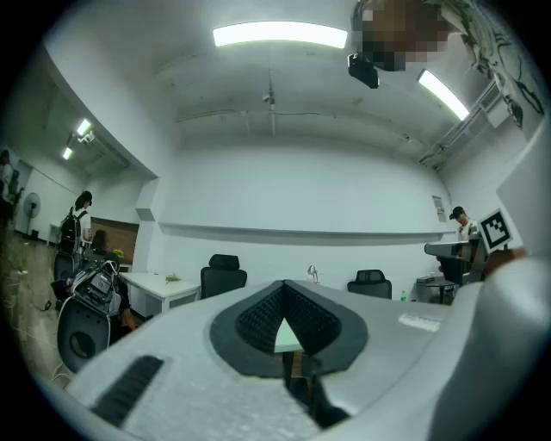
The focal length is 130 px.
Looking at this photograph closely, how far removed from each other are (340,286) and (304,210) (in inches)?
40.45

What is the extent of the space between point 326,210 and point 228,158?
1.558 meters

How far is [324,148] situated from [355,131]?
0.654 metres

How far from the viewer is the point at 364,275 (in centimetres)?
128.9

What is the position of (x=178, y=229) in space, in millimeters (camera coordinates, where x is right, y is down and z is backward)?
(-1435, 158, -1584)

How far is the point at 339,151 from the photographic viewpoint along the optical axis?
180.8 centimetres

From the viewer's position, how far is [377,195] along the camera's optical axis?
1.583 metres

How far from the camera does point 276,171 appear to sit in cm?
167.4

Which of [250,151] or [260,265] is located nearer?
[260,265]

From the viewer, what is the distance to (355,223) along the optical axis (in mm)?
1462

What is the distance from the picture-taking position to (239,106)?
1521 millimetres

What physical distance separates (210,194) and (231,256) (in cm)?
85.0

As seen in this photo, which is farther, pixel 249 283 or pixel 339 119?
pixel 339 119

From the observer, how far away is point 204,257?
4.871 feet

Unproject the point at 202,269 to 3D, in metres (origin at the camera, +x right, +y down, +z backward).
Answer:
(-0.865, 0.575, -1.294)

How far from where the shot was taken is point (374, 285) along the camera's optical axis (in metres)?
1.182

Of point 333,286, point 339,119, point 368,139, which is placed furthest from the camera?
point 368,139
